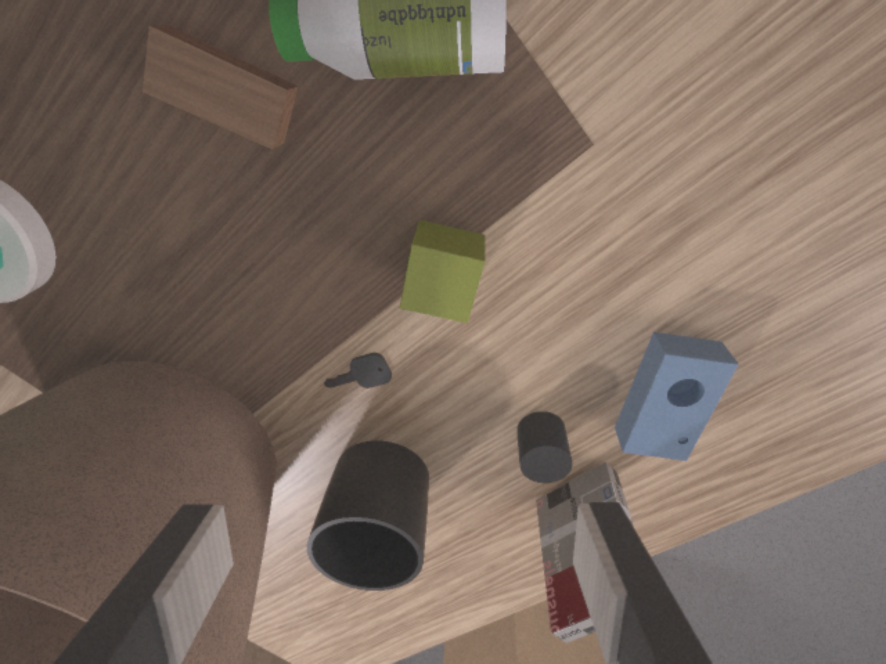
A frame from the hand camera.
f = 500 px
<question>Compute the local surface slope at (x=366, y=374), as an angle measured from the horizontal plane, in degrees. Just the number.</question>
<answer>0</answer>
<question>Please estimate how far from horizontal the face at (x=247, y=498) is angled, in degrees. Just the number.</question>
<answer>78</answer>
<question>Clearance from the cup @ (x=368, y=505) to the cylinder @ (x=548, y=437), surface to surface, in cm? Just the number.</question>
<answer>8.3</answer>
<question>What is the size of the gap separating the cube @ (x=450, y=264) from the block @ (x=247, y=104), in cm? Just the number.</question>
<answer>9.1</answer>
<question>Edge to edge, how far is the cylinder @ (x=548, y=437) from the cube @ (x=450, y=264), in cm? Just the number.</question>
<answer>11.7</answer>
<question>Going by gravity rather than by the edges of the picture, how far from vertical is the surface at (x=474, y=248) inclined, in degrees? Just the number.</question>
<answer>0</answer>
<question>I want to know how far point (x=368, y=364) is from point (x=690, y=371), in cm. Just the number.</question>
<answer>22.3</answer>
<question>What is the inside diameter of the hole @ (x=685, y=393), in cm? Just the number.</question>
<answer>2.4</answer>
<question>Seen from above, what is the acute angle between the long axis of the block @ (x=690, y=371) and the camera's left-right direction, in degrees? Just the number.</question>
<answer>83</answer>
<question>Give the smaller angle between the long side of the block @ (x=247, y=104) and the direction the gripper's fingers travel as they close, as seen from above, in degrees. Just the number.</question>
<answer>24</answer>
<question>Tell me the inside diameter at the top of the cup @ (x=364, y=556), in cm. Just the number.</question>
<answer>8.0</answer>
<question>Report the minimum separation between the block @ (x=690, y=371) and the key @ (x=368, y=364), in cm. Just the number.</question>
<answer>17.8</answer>
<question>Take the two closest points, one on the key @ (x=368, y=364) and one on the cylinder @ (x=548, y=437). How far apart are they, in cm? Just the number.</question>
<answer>10.8</answer>
